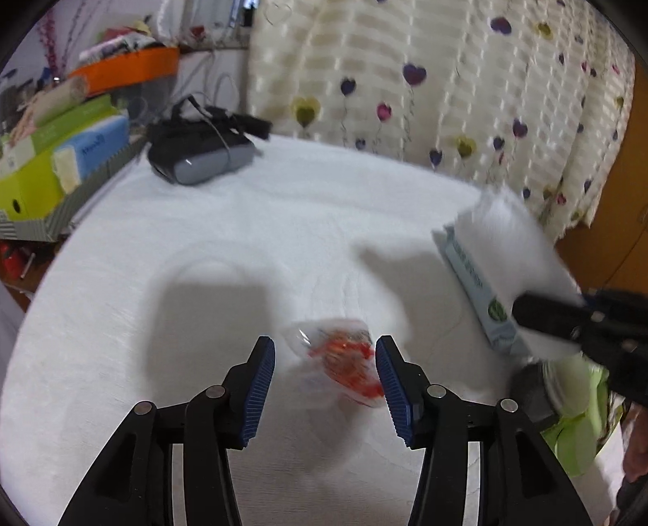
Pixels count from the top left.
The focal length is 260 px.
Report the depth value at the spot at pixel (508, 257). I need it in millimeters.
101 mm

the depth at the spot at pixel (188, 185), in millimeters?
270 mm

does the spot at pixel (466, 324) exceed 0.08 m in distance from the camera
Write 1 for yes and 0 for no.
1

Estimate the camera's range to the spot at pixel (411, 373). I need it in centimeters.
8.3 cm

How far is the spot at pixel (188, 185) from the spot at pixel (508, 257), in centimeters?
31.9 cm

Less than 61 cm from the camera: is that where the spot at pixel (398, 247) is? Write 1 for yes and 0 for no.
1

